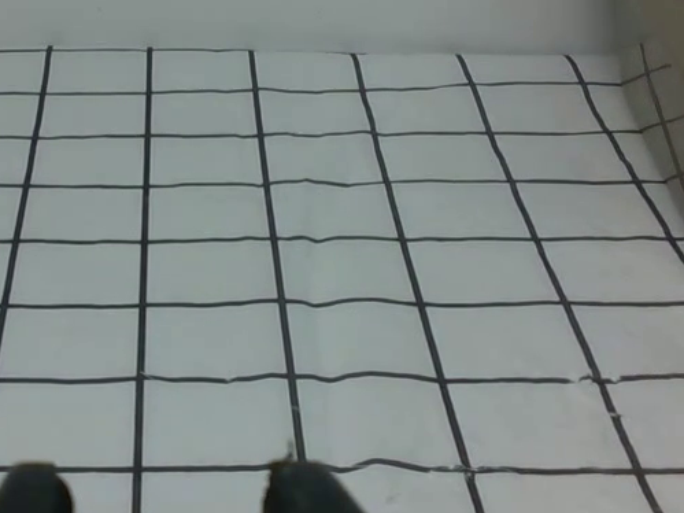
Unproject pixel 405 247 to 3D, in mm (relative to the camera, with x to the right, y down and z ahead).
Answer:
(23, -3, 473)

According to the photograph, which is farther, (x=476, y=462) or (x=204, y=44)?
(x=204, y=44)

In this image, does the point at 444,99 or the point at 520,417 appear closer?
the point at 520,417

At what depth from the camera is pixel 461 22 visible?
59.8cm

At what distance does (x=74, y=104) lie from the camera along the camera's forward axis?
541 mm

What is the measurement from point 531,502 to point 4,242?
0.211m

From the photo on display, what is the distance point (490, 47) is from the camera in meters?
0.608

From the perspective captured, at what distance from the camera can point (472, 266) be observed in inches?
18.38

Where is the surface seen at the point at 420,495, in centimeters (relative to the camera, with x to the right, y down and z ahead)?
(2.2, 6.9, 36.9)

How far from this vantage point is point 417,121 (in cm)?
55.3

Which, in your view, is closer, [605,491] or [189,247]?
[605,491]

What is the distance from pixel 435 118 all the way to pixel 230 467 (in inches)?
9.26

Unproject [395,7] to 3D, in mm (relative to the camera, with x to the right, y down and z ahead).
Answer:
(25, -117, 591)

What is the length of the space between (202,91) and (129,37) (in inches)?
2.17

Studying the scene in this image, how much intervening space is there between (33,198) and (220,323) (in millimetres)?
105

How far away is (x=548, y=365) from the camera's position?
42.4 centimetres

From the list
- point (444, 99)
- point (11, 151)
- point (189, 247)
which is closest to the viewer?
point (189, 247)

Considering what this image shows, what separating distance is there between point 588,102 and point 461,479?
0.844 feet

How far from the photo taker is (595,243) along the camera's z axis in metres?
0.486

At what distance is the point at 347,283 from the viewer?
0.452m

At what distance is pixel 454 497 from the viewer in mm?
370

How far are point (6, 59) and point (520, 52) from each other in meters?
0.245

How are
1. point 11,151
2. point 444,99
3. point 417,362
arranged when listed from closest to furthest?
point 417,362, point 11,151, point 444,99
